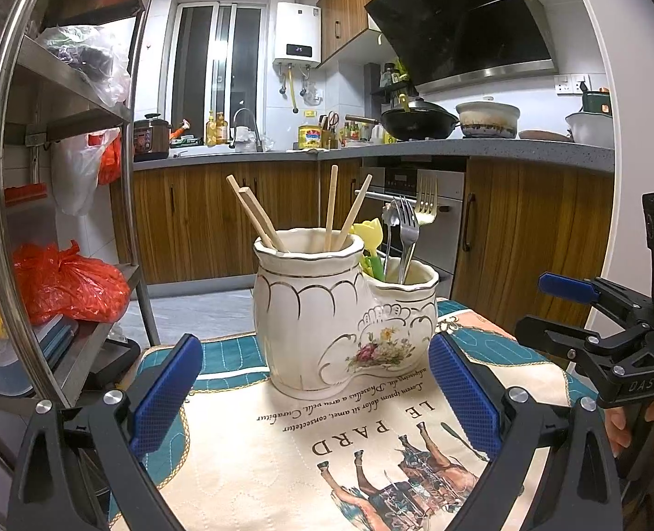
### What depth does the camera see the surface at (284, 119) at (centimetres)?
Approximately 188 centimeters

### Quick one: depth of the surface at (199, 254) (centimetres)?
Approximately 146 centimeters

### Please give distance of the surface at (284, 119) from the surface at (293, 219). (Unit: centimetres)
Approximately 87 centimeters

